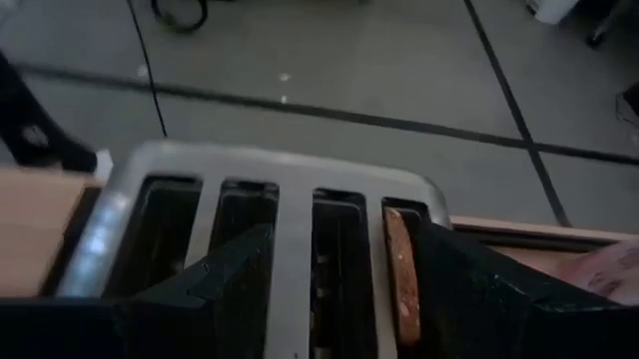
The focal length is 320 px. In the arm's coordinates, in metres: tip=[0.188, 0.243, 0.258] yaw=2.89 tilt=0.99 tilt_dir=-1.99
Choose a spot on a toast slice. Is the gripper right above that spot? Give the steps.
Toast slice: pixel (401, 274)
Spot straight below the gripper: (305, 302)
Offset right in the picture ≈ 0.054 m
Offset up in the picture ≈ 0.017 m
Picture right, in the arm's axes = (cos(yaw), sin(yaw)) = (cos(2.89), sin(2.89)) = (-0.969, 0.249)
Picture up, in the arm's axes = (-sin(yaw), cos(yaw)) = (-0.249, -0.969)
Move = offset right × picture right + offset up × picture up = 0.054 × (-0.969, 0.249) + 0.017 × (-0.249, -0.969) = (-0.057, -0.003) m
Target = tip + move = (0.188, 0.243) + (-0.057, -0.003) = (0.131, 0.240) m
Length of the move = √((-0.057)² + (-0.003)²) = 0.057 m
Lined up (within 0.02 m)? 0.057 ≥ 0.02, so no
